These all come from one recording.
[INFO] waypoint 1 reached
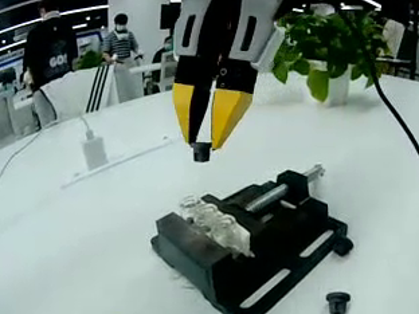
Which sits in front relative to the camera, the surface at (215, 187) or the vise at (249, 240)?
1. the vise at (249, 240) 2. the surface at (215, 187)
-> 1
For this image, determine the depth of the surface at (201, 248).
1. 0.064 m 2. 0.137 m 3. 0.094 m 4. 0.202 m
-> 4
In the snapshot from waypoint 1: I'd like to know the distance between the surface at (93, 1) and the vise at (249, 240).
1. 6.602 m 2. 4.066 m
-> 1
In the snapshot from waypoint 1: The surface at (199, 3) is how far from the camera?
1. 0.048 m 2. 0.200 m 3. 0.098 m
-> 2
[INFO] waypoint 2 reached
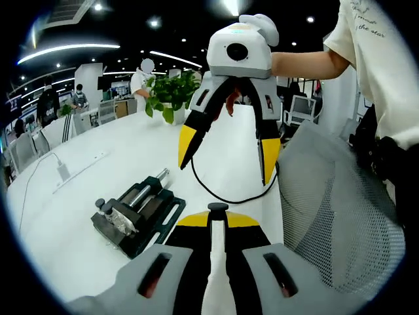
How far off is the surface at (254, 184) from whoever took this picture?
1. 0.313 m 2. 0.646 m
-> 1
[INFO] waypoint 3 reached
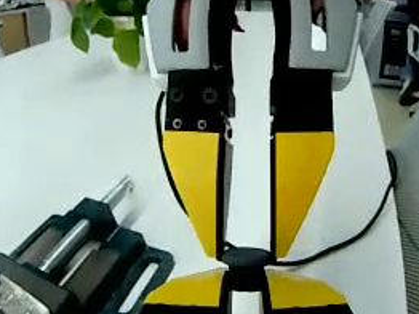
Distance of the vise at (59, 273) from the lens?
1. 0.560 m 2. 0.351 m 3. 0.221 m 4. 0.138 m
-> 3
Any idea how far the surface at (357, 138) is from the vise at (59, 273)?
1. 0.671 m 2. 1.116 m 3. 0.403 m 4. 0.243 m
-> 3
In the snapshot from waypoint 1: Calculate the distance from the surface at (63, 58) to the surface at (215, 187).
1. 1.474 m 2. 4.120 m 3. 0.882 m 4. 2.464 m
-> 4
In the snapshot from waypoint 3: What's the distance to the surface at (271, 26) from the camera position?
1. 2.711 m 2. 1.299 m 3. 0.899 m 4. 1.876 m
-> 2
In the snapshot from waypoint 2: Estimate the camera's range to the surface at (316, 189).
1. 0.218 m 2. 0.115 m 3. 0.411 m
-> 1
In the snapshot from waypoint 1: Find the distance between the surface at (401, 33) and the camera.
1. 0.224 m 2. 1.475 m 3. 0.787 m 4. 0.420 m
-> 2
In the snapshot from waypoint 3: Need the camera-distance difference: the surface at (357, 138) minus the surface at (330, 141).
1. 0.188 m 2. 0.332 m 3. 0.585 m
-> 2
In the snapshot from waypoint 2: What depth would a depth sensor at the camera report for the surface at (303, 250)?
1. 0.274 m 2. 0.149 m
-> 2
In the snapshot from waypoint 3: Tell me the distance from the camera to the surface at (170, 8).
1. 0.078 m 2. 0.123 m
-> 2
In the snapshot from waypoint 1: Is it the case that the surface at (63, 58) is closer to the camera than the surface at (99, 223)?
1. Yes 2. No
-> 2
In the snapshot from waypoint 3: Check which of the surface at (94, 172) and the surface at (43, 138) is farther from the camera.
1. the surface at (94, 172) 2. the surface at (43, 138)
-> 2
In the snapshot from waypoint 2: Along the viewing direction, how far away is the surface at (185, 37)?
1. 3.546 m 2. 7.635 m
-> 1
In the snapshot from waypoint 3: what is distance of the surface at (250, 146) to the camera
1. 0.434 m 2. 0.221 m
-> 1
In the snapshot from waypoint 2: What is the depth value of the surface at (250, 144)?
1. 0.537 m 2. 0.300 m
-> 1
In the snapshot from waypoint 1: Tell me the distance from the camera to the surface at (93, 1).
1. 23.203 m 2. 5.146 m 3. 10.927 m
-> 2
